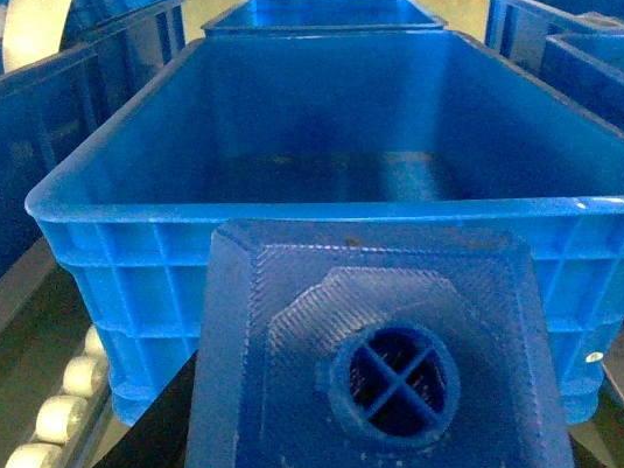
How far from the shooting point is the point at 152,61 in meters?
0.81

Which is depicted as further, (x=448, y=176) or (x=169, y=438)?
(x=448, y=176)

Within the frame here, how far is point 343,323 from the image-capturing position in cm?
6.1

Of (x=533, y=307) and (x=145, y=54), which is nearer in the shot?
(x=533, y=307)

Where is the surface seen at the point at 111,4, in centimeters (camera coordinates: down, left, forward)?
(-33.7, 29.4, 67.3)

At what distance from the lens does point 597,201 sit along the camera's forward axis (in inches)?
8.16

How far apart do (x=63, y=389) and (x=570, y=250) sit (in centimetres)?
34.2

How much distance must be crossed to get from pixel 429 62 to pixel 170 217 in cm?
46.7

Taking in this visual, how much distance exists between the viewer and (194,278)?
0.23 metres

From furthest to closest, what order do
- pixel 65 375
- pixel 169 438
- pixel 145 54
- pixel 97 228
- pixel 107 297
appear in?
1. pixel 145 54
2. pixel 65 375
3. pixel 107 297
4. pixel 97 228
5. pixel 169 438

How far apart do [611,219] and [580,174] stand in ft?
0.34

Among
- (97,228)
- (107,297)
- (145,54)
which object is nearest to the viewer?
(97,228)

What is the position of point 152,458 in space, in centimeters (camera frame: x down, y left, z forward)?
(2.9, 2.1, 6.0)

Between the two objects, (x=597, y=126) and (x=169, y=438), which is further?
(x=597, y=126)

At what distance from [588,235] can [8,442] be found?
0.37m

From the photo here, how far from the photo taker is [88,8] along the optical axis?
620 millimetres

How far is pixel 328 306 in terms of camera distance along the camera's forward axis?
6.2 centimetres

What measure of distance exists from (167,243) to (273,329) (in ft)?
0.53

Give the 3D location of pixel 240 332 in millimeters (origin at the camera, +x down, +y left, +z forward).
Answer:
(13, 9, 61)

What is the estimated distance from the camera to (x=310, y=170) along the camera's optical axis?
0.60 m

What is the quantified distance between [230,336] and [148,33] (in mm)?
847

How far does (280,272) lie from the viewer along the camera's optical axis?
62 millimetres

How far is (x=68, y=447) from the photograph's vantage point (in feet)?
1.00
